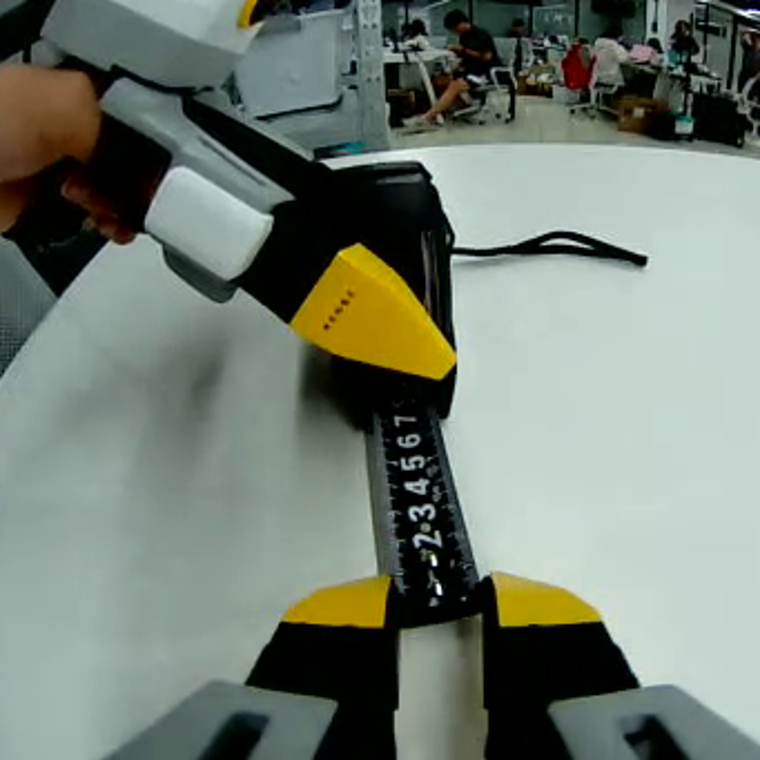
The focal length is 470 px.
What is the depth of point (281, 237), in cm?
12.5
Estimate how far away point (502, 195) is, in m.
0.374
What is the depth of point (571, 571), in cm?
12.8
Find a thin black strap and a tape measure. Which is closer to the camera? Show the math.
Thin black strap: at (551, 244), depth ≈ 28.5 cm
Tape measure: at (422, 538), depth ≈ 12.4 cm
Comparison: 12.4 < 28.5
Closer: tape measure
